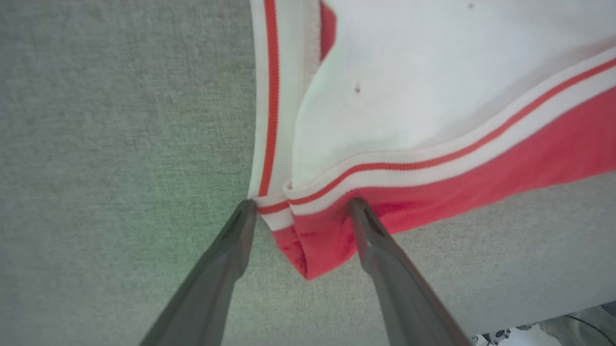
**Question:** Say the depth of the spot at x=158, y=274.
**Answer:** 10.4 centimetres

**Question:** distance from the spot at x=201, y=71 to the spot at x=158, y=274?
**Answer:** 9.3 centimetres

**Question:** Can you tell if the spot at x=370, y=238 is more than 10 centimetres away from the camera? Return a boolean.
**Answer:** false

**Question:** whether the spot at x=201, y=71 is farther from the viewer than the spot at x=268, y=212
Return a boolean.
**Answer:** false

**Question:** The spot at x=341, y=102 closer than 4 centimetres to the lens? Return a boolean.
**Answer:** false

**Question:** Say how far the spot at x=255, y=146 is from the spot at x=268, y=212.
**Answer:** 2.9 centimetres

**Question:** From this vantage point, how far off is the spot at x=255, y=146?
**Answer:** 8.9 centimetres

